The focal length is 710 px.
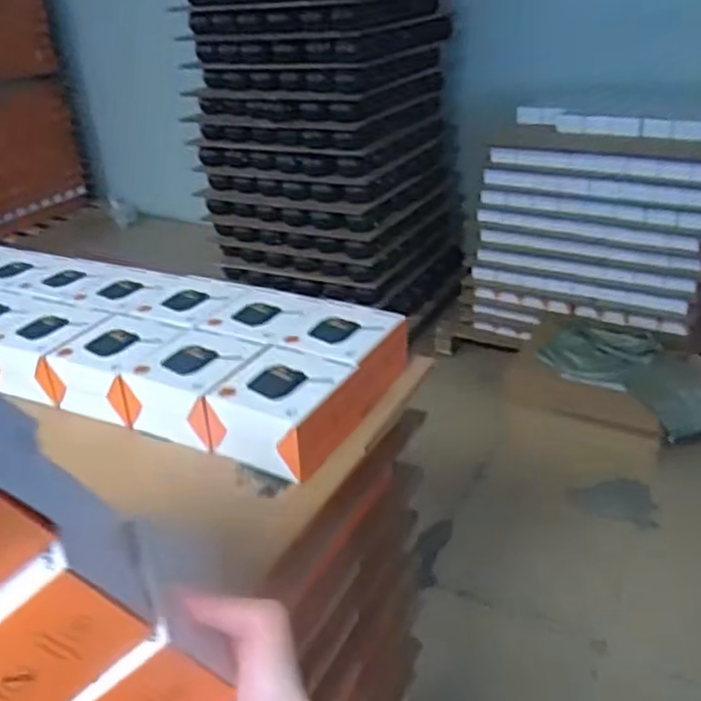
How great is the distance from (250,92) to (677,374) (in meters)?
1.708

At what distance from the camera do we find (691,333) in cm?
232.2

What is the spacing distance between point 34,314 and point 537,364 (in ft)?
6.368

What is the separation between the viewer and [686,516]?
2148mm

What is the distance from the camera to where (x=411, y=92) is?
8.538 ft

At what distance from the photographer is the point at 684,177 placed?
221.3 cm

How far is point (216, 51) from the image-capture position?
2518 mm

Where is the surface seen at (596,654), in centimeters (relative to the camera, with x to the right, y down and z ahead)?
(59.1, 73.0, 171.3)

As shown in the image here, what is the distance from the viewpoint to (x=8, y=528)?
1.002ft

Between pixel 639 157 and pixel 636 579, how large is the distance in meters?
1.358

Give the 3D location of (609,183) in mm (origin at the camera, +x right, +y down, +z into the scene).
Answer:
(848, -546, 2335)

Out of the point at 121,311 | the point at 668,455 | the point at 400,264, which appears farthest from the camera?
the point at 400,264

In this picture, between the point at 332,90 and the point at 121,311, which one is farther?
the point at 332,90

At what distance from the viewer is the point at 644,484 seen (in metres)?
2.176

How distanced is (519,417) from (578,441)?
23.1cm

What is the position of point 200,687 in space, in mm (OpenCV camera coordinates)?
(-77, 172, 364)

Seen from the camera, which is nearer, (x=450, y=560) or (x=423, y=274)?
(x=450, y=560)

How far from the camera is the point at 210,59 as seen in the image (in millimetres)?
2540

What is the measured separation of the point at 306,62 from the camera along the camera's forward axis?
7.882 ft

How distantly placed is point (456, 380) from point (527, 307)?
381 mm

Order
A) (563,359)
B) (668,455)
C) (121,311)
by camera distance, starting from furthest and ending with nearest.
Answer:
(563,359) → (668,455) → (121,311)

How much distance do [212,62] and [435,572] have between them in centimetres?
187.9

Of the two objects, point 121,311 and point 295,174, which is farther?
point 295,174
